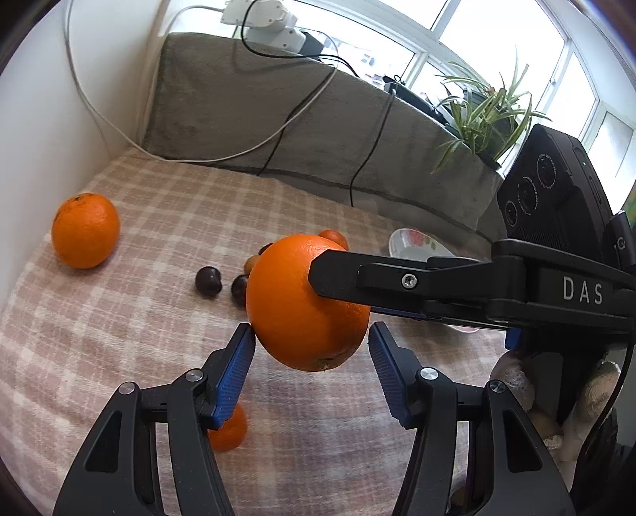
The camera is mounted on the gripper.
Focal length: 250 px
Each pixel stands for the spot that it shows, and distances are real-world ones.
Determine the distance from the spot at (213, 275) to the spot at (271, 90).
Answer:
around 0.262 m
Which is the more distant of the spot at (445, 301) and the spot at (213, 275)?
Answer:
the spot at (213, 275)
what depth is the spot at (113, 316) at
Answer:
around 0.137 m
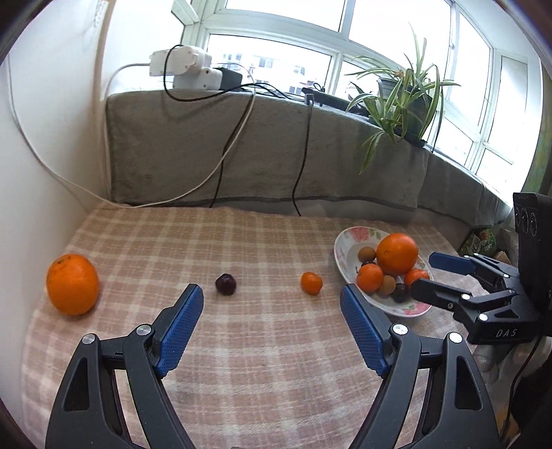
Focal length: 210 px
Determine the distance from the spot at (413, 110) to the spot at (336, 157).
Answer:
around 0.214 m
Which is the more distant of the spot at (113, 165) and the spot at (369, 96)?
Answer:
the spot at (113, 165)
what depth is the spot at (336, 157) at
Answer:
around 0.354 m
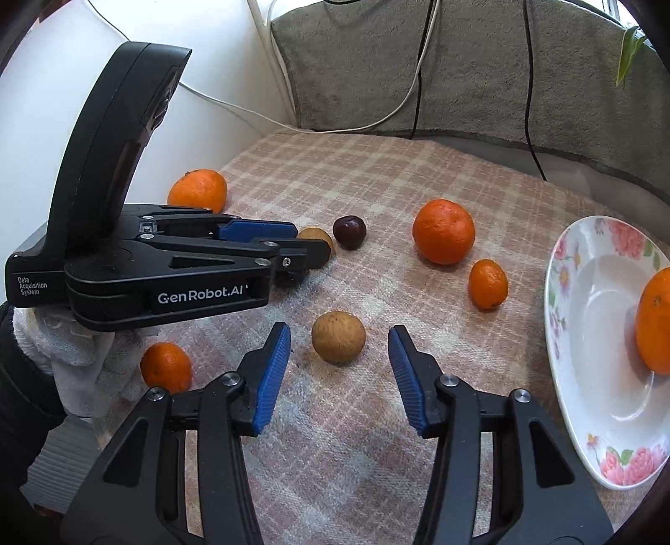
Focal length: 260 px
Determine the distance from the spot at (395, 393) to the spot at (518, 249).
Answer:
around 0.130 m
Which is the more distant of the spot at (254, 247) and the spot at (439, 213)?
Answer:
the spot at (439, 213)
what depth is the spot at (426, 122) at
Answer:
around 0.258 m
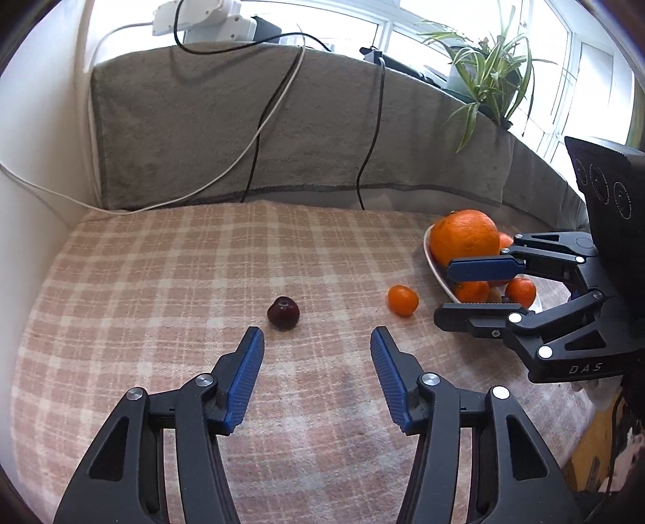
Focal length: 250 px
Determine the distance from the spot at (233, 410) to the spot at (510, 325).
Answer:
around 0.129 m
Which is the more distant of the spot at (456, 86) and the spot at (204, 223)?
Answer:
the spot at (456, 86)
what depth is the spot at (350, 105) at
Answer:
around 0.245 m
